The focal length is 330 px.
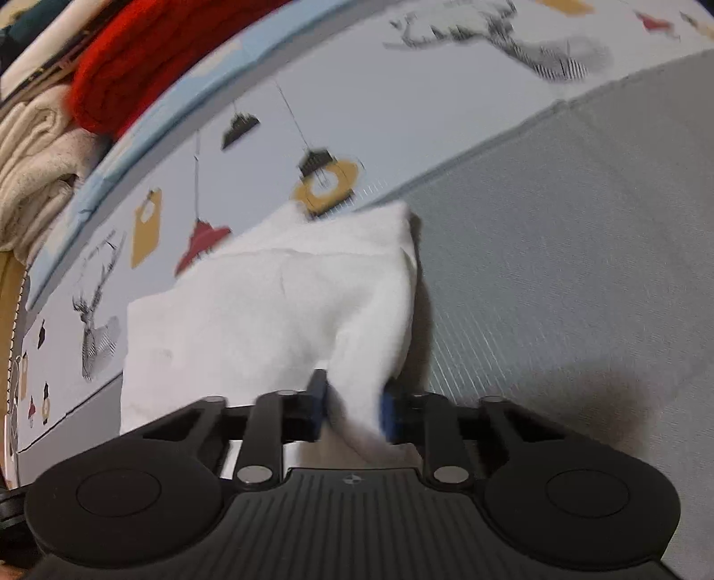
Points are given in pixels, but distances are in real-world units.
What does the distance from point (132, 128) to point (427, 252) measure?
27.91 inches

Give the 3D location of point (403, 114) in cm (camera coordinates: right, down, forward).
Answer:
(4.2, -15.4, 24.5)

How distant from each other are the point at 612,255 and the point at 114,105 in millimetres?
874

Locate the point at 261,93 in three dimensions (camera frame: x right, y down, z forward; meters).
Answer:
(-0.120, -0.269, 0.365)

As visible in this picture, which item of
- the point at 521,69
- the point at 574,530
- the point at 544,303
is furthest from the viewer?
the point at 521,69

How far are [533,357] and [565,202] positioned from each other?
9.7cm

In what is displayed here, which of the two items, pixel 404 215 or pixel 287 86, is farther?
pixel 287 86

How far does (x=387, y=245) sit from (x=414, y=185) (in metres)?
0.067

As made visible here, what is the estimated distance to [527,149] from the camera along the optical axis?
189mm

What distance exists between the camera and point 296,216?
221 millimetres

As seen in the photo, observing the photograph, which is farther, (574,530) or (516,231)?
(516,231)

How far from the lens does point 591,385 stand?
0.132 m

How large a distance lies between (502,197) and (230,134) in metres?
0.326

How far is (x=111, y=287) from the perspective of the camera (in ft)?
1.178

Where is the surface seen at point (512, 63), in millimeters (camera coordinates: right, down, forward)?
(144, -213, 220)

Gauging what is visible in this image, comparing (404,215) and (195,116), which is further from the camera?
(195,116)

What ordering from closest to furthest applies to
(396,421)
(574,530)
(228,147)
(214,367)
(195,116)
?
1. (574,530)
2. (396,421)
3. (214,367)
4. (228,147)
5. (195,116)

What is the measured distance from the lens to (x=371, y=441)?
13.5cm

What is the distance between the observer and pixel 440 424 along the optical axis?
0.079 metres

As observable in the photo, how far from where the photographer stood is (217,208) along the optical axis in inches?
11.93

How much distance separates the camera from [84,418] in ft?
1.006

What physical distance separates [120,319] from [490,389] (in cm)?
38.1

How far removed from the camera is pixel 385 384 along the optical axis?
0.141 m
